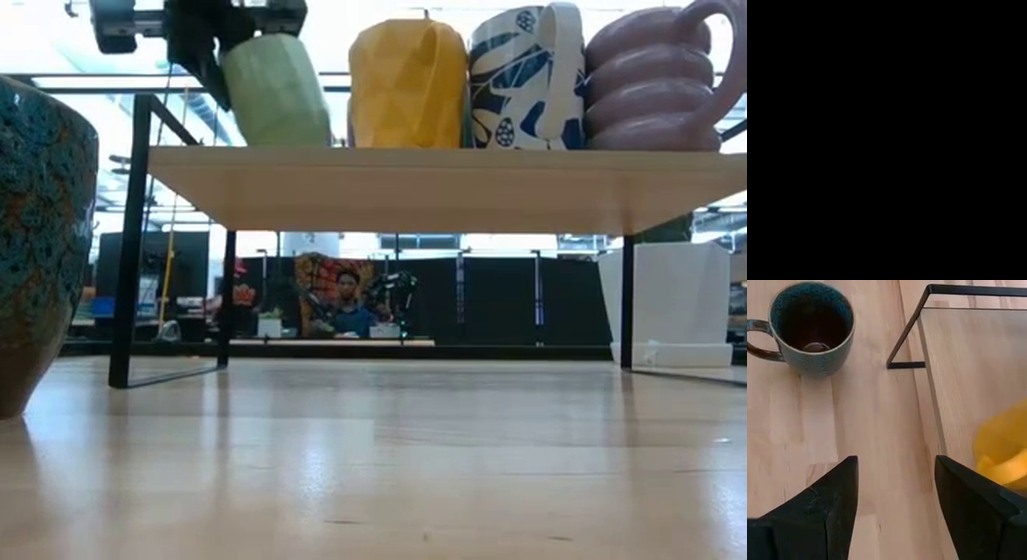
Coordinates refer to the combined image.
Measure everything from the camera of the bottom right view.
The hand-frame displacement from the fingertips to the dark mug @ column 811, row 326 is 4.0 inches left, 2.1 inches up and 11.4 inches forward.
